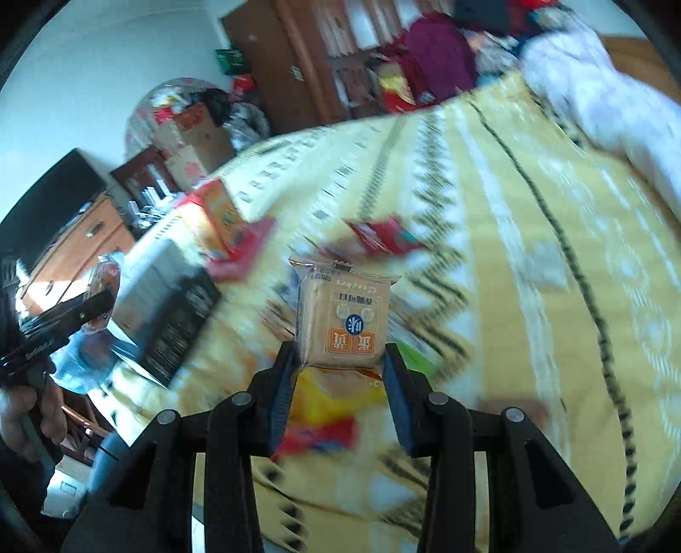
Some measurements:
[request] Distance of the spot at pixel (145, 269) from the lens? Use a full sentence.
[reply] Seen from the camera, the spot at pixel (145, 269) lies at a depth of 0.287 m.
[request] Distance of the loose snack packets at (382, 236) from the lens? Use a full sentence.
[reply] Seen from the camera, the loose snack packets at (382, 236) lies at a depth of 0.381 m.
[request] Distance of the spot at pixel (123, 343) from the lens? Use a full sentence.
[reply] Seen from the camera, the spot at pixel (123, 343) lies at a depth of 0.268 m.
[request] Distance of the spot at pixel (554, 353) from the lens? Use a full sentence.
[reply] Seen from the camera, the spot at pixel (554, 353) lies at a depth of 0.184 m.
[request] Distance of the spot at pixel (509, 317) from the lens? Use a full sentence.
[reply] Seen from the camera, the spot at pixel (509, 317) lies at a depth of 0.235 m.
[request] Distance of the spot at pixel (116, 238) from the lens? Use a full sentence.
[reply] Seen from the camera, the spot at pixel (116, 238) lies at a depth of 1.034 m.
